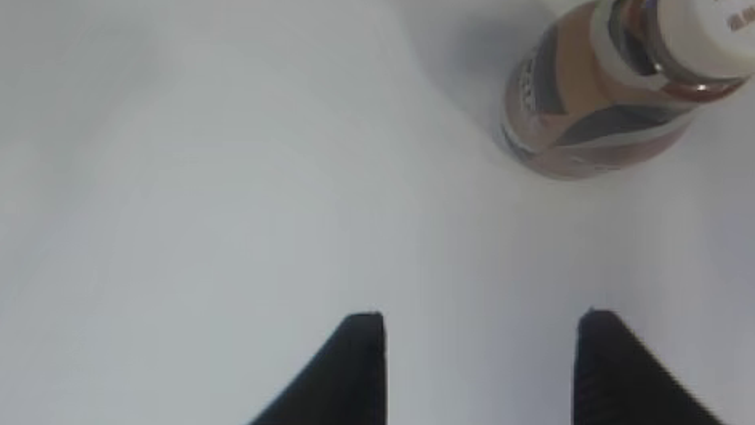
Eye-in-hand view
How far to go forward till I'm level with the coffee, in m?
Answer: About 0.114 meters.
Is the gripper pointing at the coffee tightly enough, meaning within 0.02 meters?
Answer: No.
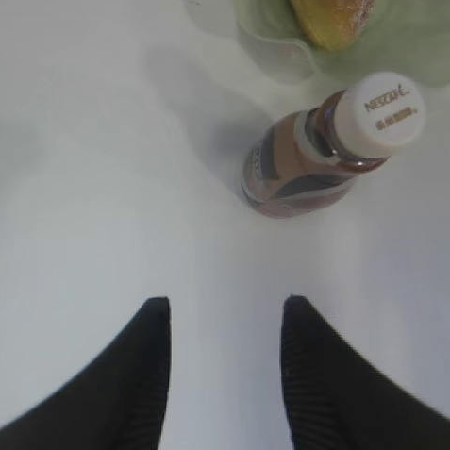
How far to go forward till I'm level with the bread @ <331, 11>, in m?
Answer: About 0.234 meters.
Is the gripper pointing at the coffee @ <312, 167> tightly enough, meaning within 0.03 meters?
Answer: No.
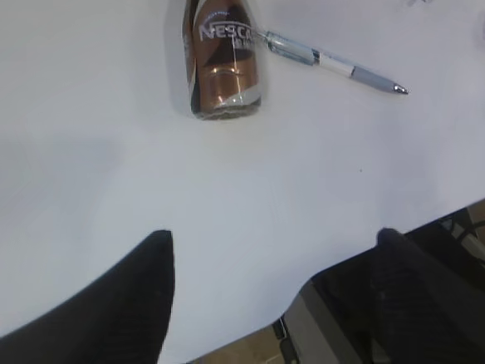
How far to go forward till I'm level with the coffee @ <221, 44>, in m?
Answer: About 0.220 meters.
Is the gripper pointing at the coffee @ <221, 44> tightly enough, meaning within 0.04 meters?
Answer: No.
